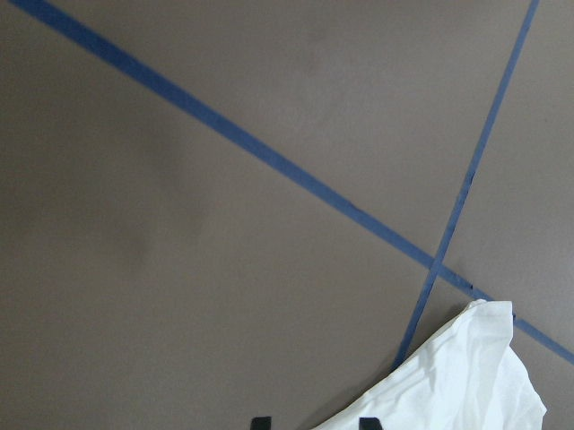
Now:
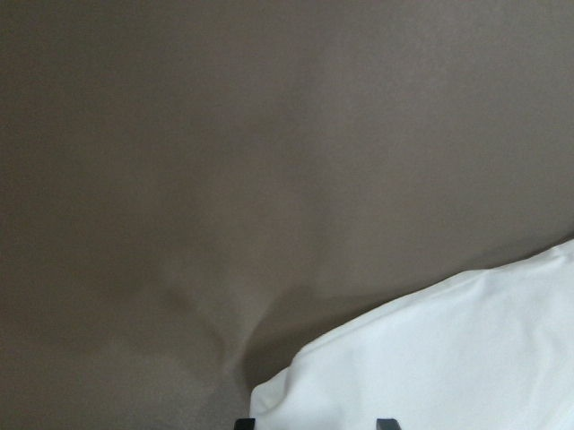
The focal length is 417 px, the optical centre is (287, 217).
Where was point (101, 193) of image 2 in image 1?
out of view
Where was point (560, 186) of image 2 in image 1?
[360, 379]
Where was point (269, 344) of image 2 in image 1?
out of view
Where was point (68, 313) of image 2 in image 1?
out of view
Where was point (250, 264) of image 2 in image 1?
out of view
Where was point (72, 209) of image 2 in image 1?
out of view
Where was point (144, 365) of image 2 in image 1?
out of view
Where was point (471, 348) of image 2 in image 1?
out of view
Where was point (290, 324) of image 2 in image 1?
out of view
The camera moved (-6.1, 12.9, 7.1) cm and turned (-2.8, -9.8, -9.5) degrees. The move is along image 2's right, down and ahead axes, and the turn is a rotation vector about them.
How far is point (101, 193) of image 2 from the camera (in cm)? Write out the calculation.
Same point in image 1: out of view, so can't triangulate
Estimated depth ~ 14.7 cm
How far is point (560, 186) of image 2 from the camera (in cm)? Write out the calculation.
Same point in image 1: (360, 379)
Lens distortion: small
With the camera's turn undone = (360, 379) rotated by (2.8, 9.8, 9.5) degrees = (407, 378)
Disparity in y = 378 - 186 = 192 px
Pixels from centre = 378 - 217 = 161 px
Depth = (focal length * move down - pixels from centre * move ahead) / disparity = (417 * 12.9 - 161 * 7.1) / 192 = (5379.3 - 1143.1) / 192 = 4236.2 / 192 = 22.1 cm
